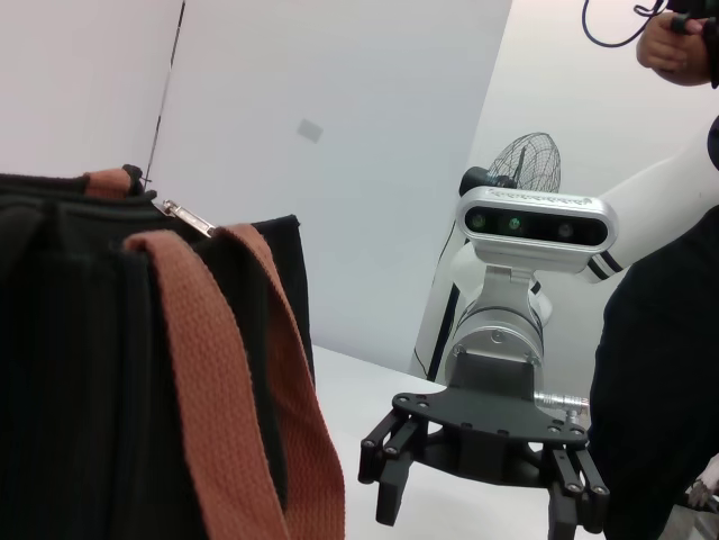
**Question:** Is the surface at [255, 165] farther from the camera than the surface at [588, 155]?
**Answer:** no

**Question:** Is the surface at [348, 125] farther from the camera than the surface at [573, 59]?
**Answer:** no

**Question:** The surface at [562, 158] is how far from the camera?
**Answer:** 2.05 m

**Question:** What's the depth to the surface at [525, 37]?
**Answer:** 2.01 m

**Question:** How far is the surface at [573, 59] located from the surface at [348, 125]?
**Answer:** 1.38 m

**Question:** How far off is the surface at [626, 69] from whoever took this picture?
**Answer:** 2.00 m

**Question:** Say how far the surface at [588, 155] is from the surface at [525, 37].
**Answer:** 0.39 m

